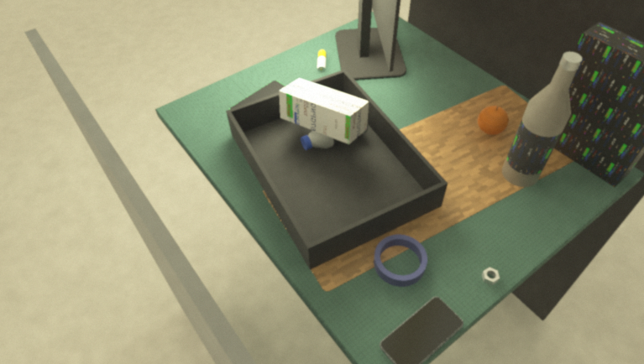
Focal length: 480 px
Q1. camera to point [325, 66] distance pls
(a) 97.4in
(b) 49.4in
A1. (b)

Q2. camera to the nut located at [492, 273] distance pls
(a) 11.8in
(b) 34.5in
(c) 20.2in
A2. (b)

Q3. camera to the box located at [619, 101] distance pls
(a) 35.2in
(b) 25.0in
A3. (a)

Q4. camera to the bottle located at [541, 126] distance pls
(a) 58.1in
(b) 34.4in
(c) 20.4in
(d) 97.9in
A4. (b)

Q5. camera to point [278, 194] distance pls
(a) 35.9in
(b) 52.0in
A5. (a)

Q6. camera to the monitor located at [386, 16] distance pls
(a) 39.4in
(b) 80.1in
A6. (a)

